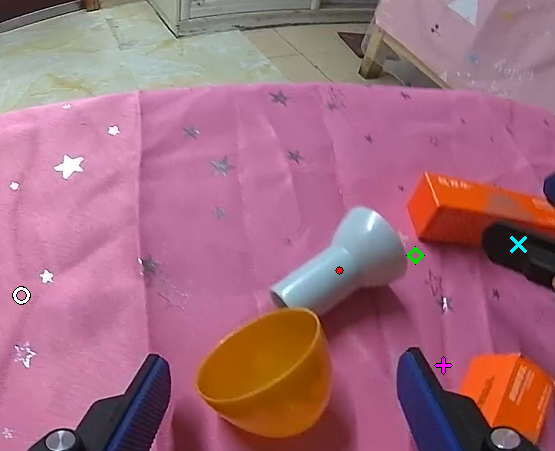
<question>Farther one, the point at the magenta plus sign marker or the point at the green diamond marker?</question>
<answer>point at the green diamond marker</answer>
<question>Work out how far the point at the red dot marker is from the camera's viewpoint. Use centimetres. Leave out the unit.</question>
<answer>14.5</answer>
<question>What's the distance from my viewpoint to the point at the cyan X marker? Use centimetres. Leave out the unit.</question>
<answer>13.9</answer>
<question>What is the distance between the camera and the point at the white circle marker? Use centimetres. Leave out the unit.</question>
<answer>13.6</answer>
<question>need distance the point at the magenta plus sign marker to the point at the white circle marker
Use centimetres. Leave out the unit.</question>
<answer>17.2</answer>
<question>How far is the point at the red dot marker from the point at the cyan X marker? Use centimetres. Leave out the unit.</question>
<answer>7.3</answer>
